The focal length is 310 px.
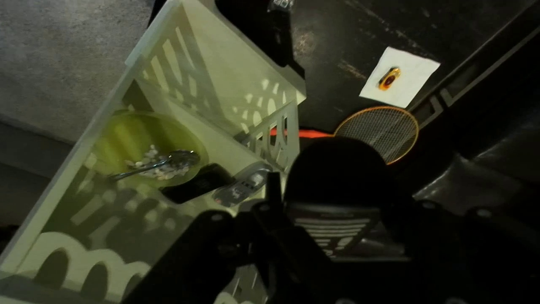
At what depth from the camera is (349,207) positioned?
0.143m

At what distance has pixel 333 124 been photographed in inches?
42.19

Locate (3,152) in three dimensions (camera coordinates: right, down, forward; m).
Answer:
(-1.332, -0.007, 1.533)

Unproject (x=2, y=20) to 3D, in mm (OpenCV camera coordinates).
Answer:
(-1084, -538, 1246)

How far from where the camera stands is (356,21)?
811 mm

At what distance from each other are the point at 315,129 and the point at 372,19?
15.86 inches

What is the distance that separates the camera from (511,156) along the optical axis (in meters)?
1.137

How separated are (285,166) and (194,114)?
28.5 centimetres

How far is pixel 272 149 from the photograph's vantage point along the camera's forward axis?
0.839m

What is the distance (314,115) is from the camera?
3.433ft

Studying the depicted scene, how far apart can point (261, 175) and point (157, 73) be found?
440mm

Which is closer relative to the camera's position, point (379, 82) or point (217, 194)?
point (217, 194)

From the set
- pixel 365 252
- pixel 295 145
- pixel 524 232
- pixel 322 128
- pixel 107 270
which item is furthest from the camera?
pixel 365 252

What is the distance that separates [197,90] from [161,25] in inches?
10.87

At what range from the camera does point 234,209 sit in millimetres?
723

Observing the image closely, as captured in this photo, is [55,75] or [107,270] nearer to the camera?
[107,270]

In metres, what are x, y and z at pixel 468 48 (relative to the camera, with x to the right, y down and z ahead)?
(0.546, -0.292, 0.858)

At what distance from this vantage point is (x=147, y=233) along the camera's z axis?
0.614m

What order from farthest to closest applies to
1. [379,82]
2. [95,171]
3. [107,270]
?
[379,82], [95,171], [107,270]

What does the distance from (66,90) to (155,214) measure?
119.6 cm

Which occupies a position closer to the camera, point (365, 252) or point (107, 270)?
point (107, 270)

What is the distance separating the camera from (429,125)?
1392 millimetres

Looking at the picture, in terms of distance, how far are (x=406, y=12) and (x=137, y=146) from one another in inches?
28.32
